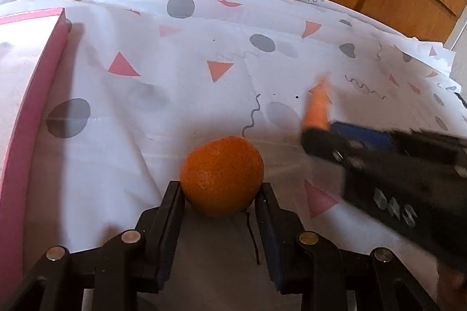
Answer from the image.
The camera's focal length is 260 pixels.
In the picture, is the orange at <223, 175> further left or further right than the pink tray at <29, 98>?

right

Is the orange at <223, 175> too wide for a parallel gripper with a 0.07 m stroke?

No.

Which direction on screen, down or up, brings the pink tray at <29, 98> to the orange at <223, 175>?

down

